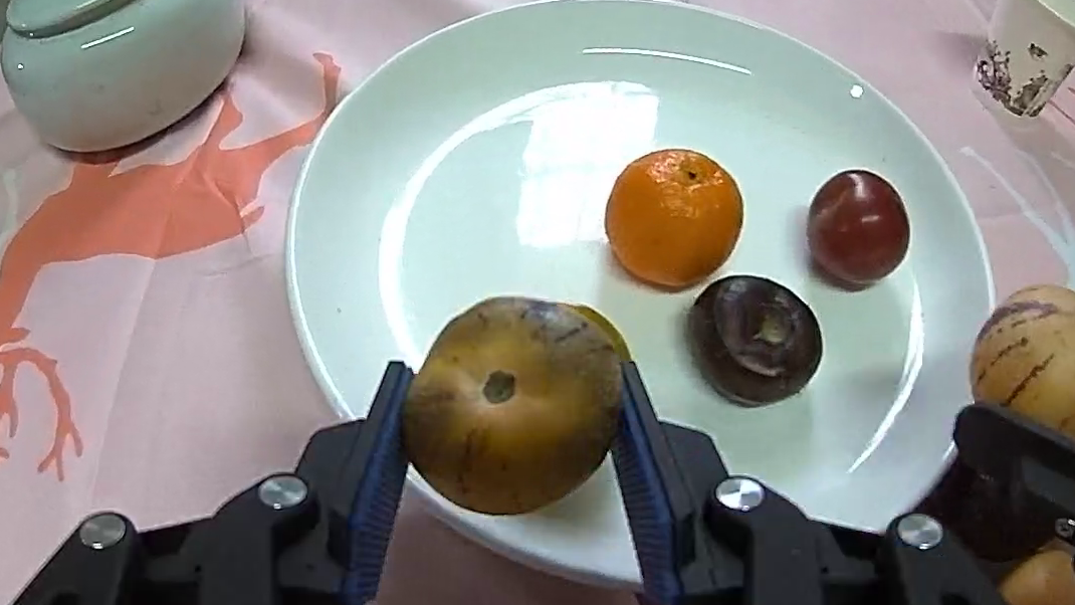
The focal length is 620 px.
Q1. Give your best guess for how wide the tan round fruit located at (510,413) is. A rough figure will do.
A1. 4 cm.

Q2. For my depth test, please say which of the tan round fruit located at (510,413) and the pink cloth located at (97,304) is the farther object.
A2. The pink cloth.

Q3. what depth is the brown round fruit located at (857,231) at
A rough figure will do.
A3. 19 cm.

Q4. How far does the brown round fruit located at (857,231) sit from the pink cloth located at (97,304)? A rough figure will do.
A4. 28 cm.

